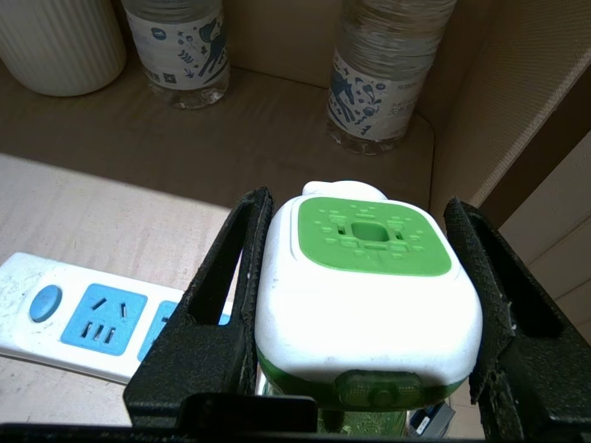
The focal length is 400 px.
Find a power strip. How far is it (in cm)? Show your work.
Pixel: (66, 315)
Edge pixels: (58, 366), (81, 268)
Size in the image = sqrt((81 - 58)^2 + (366 - 268)^2) = 101 px
True size: about 5.3 cm
Distance = focal length * true size / size in the image = 400 * 5.3 / 101 = 21.0 cm
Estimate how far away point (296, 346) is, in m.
0.070
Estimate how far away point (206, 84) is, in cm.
31.6
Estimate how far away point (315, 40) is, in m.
0.323
